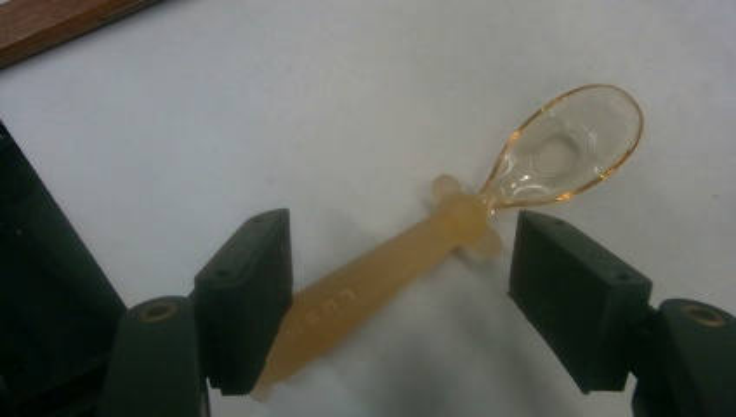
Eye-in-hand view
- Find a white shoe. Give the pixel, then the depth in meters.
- no white shoe in this image
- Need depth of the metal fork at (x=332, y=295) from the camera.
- not in this picture
